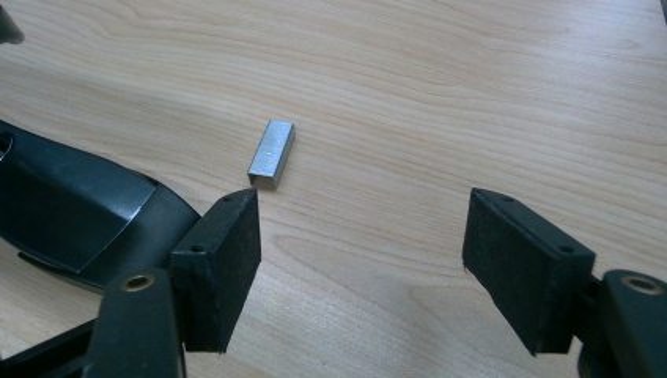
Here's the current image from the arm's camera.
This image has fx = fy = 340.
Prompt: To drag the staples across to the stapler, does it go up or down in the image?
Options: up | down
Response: down

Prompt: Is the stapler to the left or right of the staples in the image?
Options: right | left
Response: left

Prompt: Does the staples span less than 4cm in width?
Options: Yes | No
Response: Yes

